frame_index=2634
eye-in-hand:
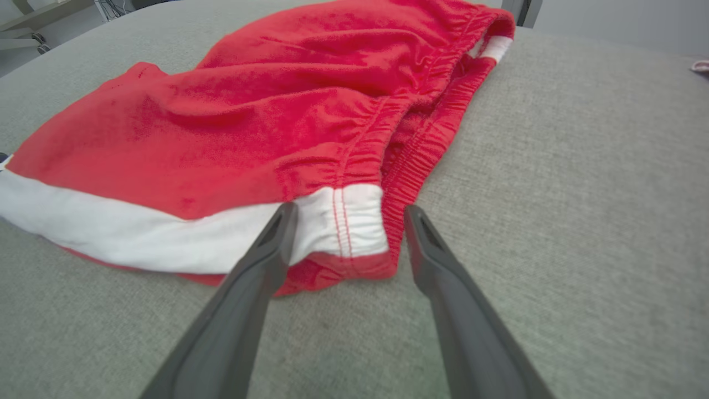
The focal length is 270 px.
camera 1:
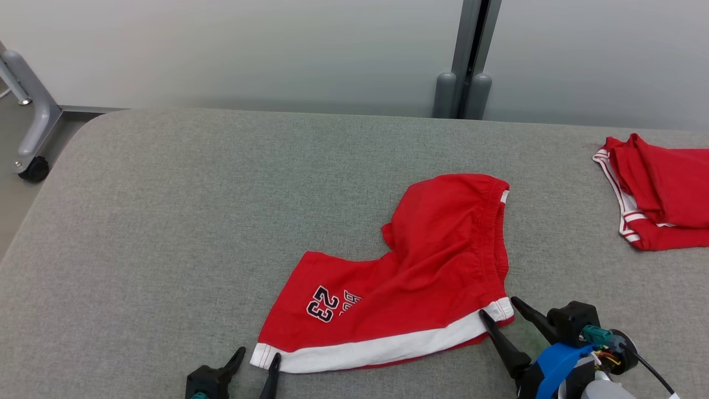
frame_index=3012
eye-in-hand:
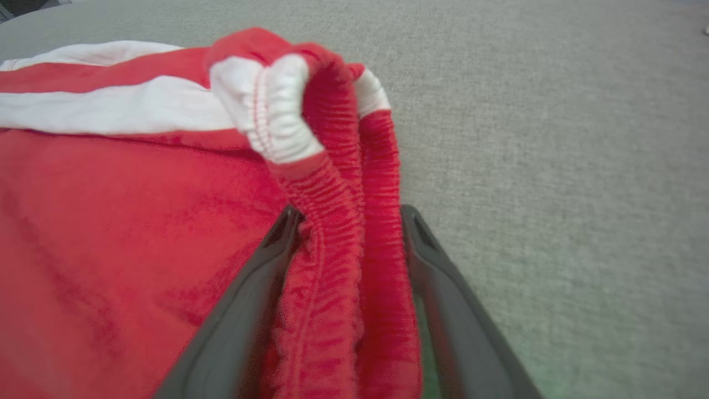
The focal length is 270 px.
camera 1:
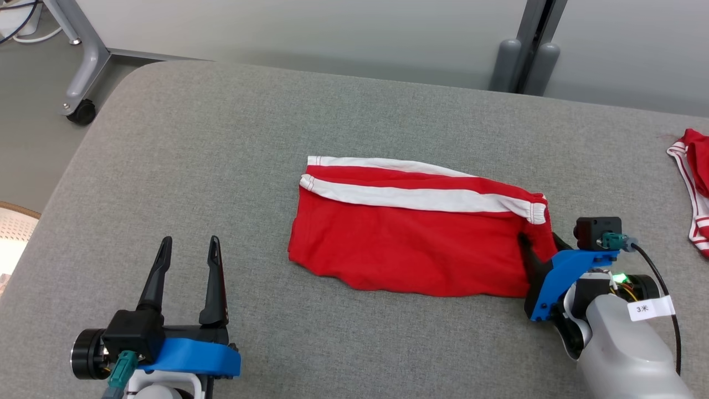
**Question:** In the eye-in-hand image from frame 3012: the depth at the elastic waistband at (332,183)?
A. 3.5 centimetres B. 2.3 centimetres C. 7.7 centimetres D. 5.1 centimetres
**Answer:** C

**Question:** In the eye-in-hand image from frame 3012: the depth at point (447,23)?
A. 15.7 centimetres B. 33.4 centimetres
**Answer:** A

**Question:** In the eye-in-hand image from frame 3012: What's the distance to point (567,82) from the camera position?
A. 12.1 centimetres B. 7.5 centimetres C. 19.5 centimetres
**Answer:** A

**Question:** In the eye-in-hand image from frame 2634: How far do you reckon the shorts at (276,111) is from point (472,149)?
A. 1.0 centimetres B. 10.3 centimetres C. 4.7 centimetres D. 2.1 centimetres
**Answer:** B

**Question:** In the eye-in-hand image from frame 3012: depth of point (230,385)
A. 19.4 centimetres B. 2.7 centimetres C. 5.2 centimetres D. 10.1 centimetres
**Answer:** C

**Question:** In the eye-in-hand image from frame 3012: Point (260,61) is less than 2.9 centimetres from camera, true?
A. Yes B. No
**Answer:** B

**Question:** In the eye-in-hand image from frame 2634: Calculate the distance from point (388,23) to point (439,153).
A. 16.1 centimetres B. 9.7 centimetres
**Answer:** B

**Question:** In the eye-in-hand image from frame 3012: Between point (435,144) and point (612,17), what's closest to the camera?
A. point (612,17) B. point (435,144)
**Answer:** B

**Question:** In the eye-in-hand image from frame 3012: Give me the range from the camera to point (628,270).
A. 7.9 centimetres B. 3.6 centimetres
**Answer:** A

